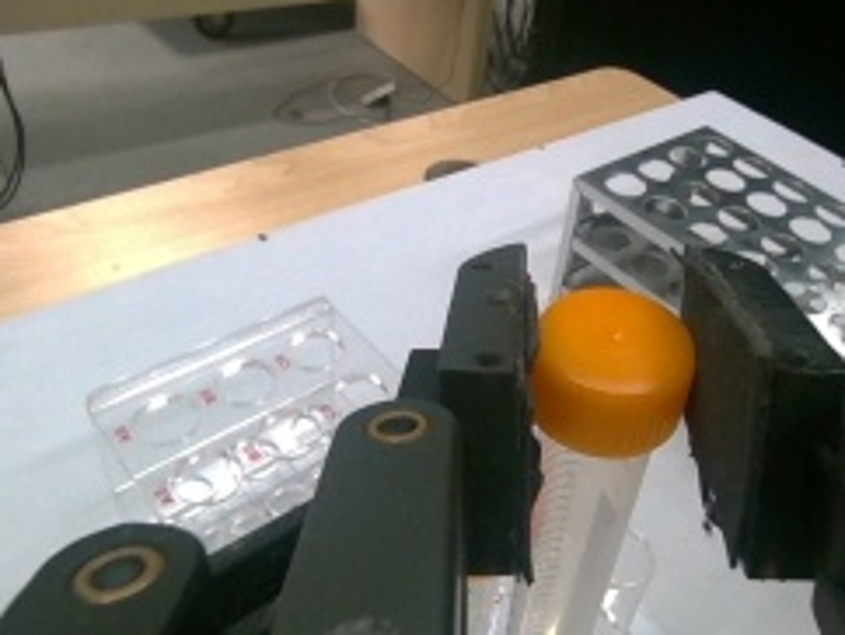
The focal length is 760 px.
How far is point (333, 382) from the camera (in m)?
0.231
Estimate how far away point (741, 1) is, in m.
1.198
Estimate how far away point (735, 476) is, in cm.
8.2
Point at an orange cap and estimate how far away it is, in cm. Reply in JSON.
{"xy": [616, 361], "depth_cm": 9.6}
